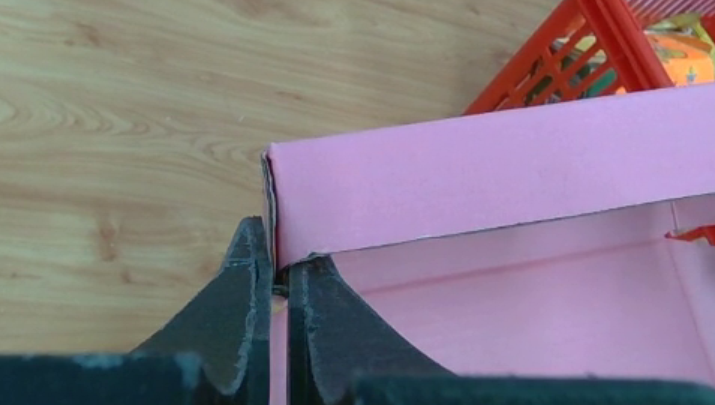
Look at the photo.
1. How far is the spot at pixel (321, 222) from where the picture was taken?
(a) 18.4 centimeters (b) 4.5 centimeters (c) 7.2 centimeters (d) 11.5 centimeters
d
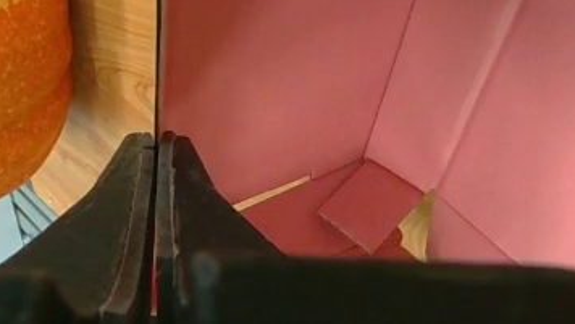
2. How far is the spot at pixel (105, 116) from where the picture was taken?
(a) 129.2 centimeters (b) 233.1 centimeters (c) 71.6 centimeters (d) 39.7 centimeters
d
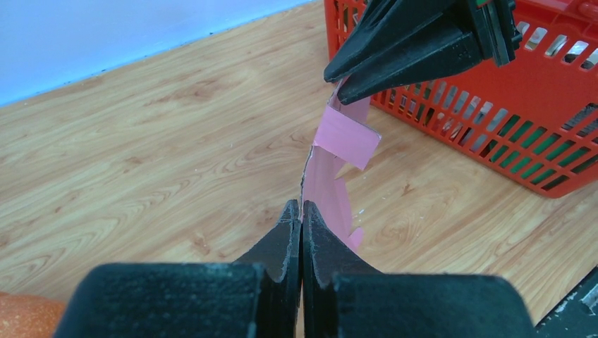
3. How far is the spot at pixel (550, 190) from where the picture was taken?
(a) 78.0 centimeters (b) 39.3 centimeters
b
